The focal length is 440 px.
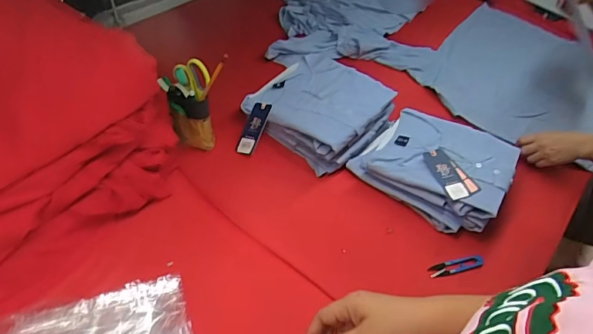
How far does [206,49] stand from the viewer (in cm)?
149.1

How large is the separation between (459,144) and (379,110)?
178 millimetres

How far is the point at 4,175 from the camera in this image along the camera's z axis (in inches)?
24.70

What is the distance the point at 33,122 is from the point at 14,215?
0.453ft

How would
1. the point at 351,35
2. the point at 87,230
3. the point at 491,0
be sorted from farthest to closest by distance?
the point at 491,0 > the point at 351,35 > the point at 87,230

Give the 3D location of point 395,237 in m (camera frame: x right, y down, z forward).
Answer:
(0.185, 0.132, 0.828)

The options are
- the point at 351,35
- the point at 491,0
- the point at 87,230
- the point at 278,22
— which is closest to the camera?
the point at 87,230

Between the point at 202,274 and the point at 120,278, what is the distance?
13.0 cm

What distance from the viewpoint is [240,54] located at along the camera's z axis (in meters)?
1.44

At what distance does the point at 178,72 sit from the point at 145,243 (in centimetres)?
32.4

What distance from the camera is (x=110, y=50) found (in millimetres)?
670

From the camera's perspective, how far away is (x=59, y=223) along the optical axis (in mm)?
711

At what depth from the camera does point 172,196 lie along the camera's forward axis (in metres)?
0.84

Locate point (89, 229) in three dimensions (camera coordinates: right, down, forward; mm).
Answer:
(-348, 105, 747)

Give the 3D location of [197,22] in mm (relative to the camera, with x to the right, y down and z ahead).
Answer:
(-319, -462, 1423)

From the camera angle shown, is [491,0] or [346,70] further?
[491,0]

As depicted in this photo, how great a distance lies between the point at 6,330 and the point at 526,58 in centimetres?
142.7

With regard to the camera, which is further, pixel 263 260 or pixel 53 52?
pixel 263 260

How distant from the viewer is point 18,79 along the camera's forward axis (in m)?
0.64

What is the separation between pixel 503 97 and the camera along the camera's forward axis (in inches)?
47.11

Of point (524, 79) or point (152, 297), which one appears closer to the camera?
point (152, 297)

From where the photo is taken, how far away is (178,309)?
680 mm

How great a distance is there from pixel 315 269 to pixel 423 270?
19.5 centimetres
